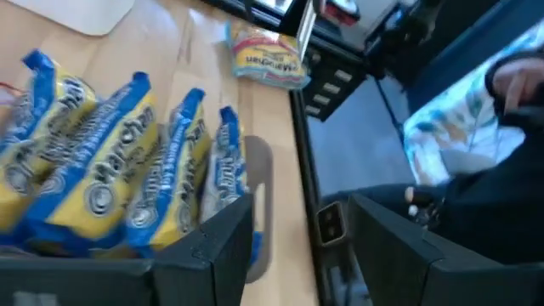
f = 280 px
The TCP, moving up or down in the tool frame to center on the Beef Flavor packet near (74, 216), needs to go 2.7 cm down.
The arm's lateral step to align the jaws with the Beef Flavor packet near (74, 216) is 12.0 cm left.
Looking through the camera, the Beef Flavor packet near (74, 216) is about 15.0 cm away.
